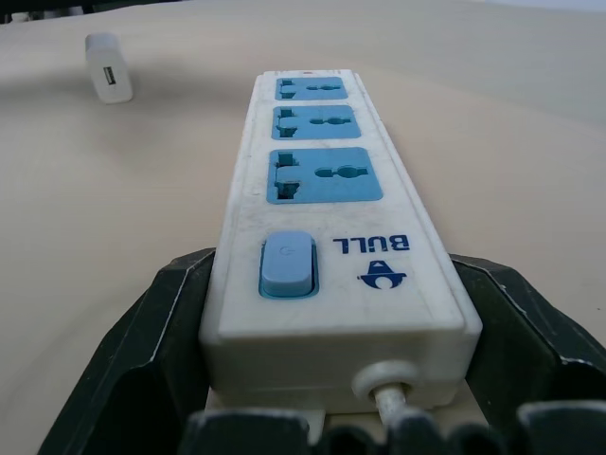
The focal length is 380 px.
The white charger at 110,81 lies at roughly 26.7 centimetres from the camera.
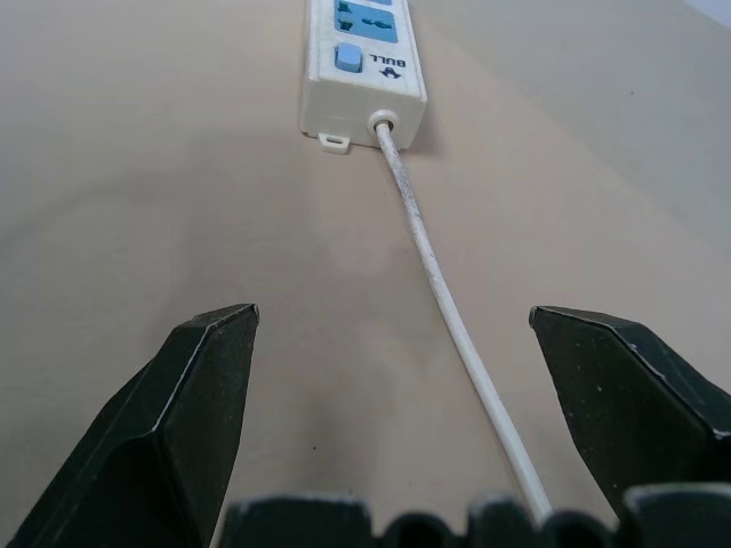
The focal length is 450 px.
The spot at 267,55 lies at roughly 25.1 centimetres from the camera.
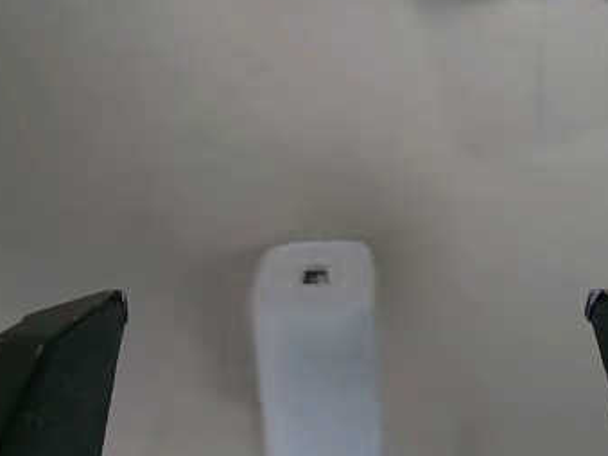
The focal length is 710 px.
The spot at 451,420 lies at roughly 14.9 centimetres from the camera.
